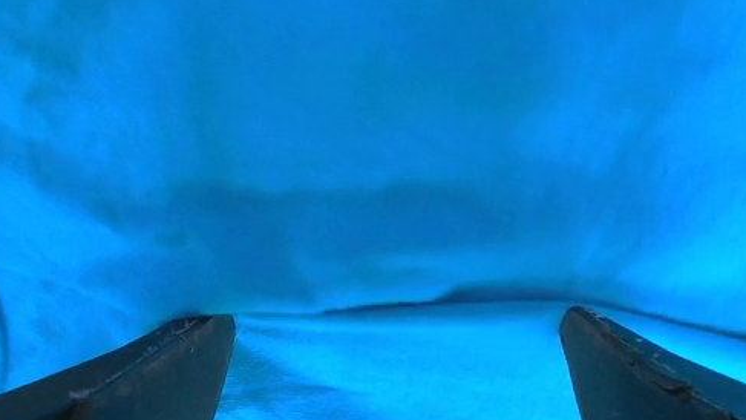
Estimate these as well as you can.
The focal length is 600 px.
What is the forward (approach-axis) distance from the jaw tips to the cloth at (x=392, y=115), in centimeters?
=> 2.3 cm
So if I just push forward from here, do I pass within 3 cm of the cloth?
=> no
